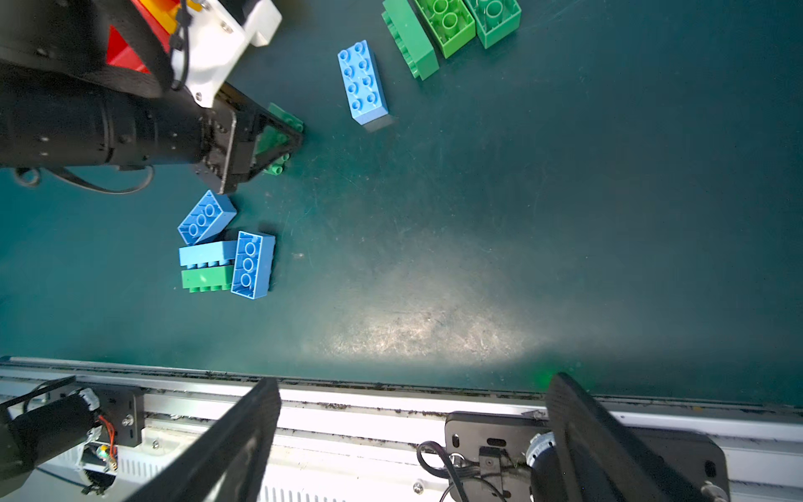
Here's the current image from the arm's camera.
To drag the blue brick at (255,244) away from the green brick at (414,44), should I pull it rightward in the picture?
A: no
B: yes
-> A
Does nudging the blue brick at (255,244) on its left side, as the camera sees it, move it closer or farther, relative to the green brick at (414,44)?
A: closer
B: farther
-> A
